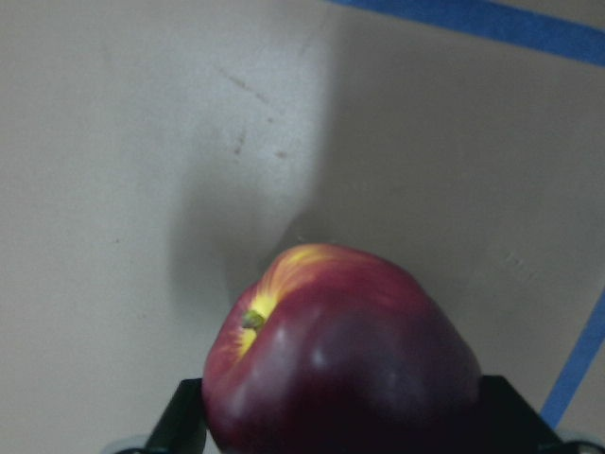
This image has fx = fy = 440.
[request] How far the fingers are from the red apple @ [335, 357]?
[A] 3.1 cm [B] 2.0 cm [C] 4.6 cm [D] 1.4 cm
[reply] C
